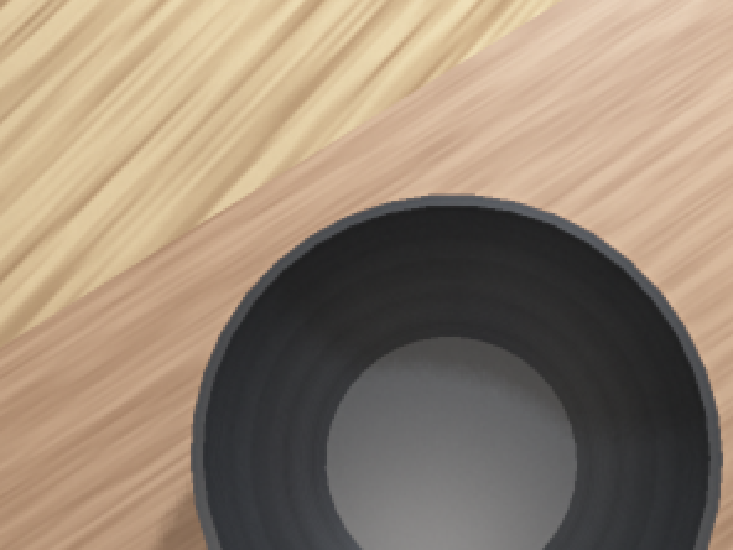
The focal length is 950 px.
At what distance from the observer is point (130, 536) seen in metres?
0.26

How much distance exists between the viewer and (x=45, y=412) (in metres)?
0.27

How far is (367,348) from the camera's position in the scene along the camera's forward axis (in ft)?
0.86

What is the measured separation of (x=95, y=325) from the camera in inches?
10.87

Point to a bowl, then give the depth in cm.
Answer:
(456, 459), 25.3 cm

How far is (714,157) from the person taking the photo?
28.4cm

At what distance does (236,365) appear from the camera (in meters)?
0.24

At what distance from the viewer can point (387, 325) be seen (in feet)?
0.86

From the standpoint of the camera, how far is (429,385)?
26.0 cm

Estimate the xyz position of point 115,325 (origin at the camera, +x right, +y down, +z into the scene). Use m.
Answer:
(-0.072, 0.015, 0.276)
